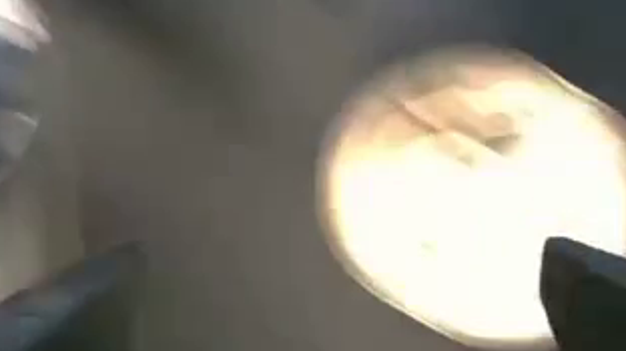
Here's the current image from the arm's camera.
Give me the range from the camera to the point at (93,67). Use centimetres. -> The image puts the point at (93,67) at a depth of 41.8 cm.
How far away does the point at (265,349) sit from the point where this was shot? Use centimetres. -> The z-distance from the camera to the point at (265,349) is 27.6 cm.
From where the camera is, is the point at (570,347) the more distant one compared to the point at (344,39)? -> No
